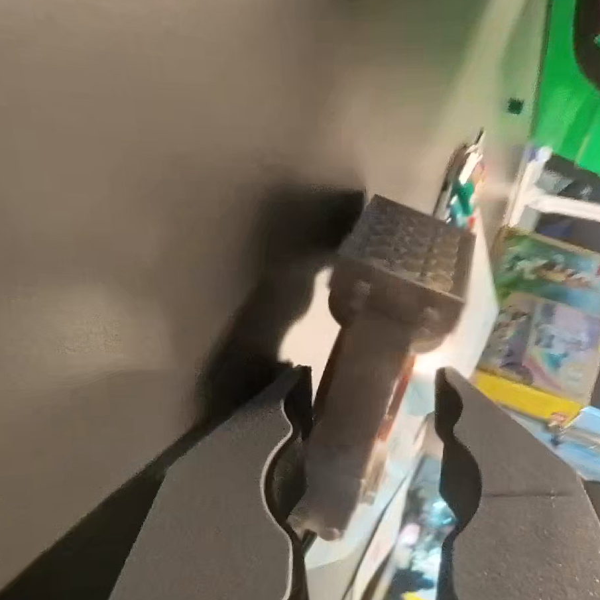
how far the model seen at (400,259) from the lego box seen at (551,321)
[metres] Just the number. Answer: 0.456
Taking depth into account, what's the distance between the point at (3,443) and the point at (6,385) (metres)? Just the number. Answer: 0.008
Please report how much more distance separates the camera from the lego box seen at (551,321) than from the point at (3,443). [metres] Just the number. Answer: 0.445
